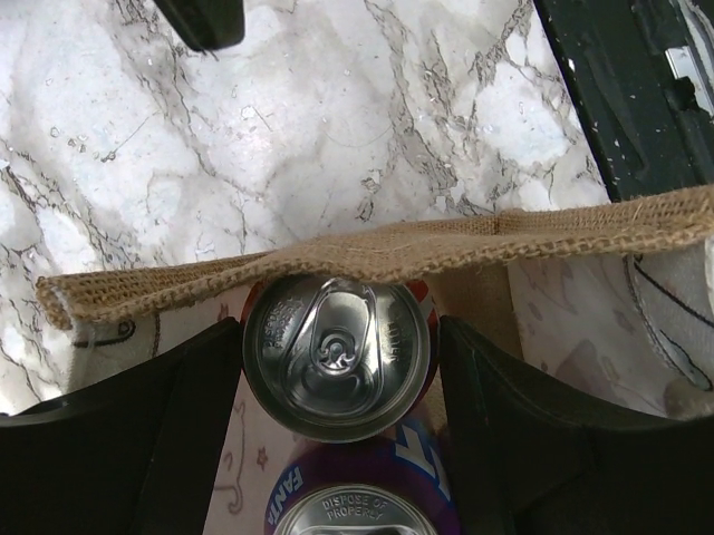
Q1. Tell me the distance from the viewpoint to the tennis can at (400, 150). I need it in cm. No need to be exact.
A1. Tennis can not found.

Q2. At which pixel can you see a red can, and how far away, in cm?
A2. (337, 354), 12 cm

Q3. Camera distance of the purple Fanta can at (357, 502) (cm)? No need to be exact.
A3. 13 cm.

